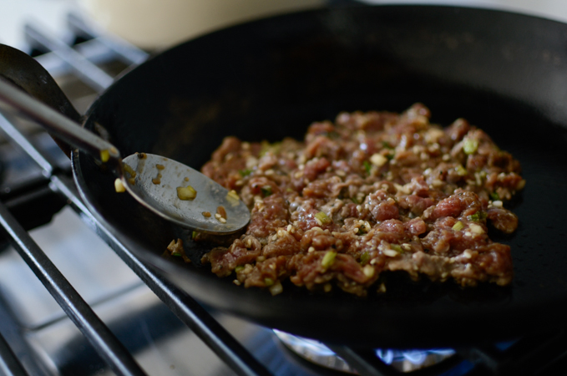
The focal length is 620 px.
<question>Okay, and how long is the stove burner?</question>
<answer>3.1 inches</answer>
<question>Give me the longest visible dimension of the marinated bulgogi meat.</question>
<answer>6.6 inches</answer>
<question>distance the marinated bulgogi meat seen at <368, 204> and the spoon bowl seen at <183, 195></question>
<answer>3.6 inches</answer>
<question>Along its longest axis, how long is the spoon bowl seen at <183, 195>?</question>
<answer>2.5 inches</answer>
